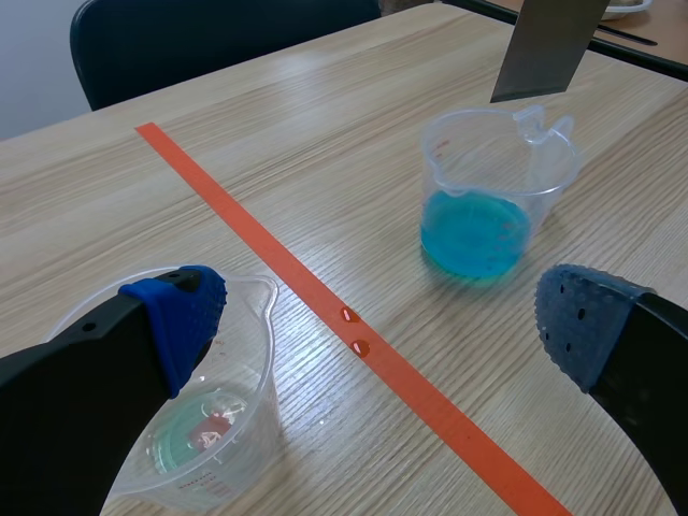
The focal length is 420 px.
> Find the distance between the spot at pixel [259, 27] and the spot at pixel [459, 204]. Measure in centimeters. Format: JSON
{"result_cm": 46.6}
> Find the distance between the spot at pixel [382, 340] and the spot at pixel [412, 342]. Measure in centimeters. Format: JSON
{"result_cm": 1.9}
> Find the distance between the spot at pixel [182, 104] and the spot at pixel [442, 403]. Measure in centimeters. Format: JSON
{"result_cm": 41.6}
